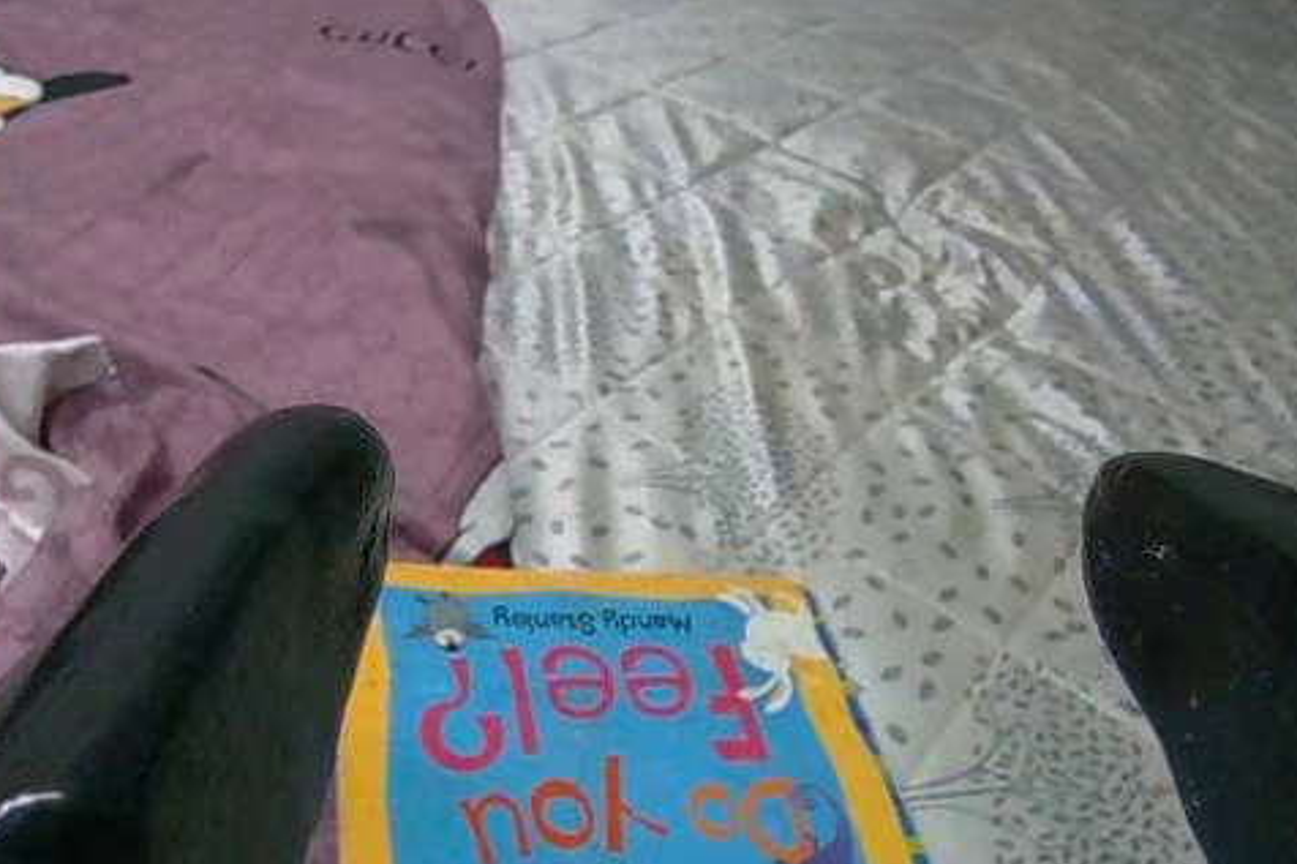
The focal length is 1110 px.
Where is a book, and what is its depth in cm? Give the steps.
Pixel: (628, 843)
Endpoints: (341, 812), (900, 812)
Size in the image = 900 - 341 = 559 px
Real size ≈ 16.5 cm
Distance = focal length * real size / size in the image = 1110 * 16.5 / 559 = 32.8 cm
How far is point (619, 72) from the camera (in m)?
0.761
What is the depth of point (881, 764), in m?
0.355
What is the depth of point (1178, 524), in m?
0.087
